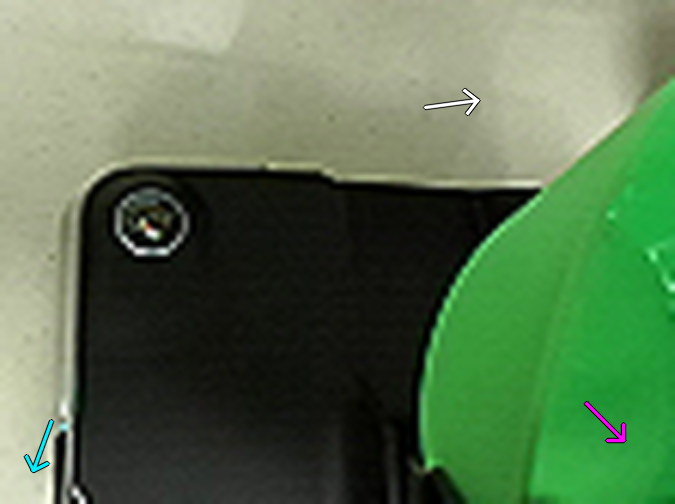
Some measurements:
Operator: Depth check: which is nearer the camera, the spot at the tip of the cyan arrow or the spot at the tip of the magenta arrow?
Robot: The spot at the tip of the magenta arrow is closer.
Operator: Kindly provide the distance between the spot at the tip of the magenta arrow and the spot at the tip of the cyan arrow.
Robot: I get 668 mm.
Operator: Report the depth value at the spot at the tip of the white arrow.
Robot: It's about 959 mm away.
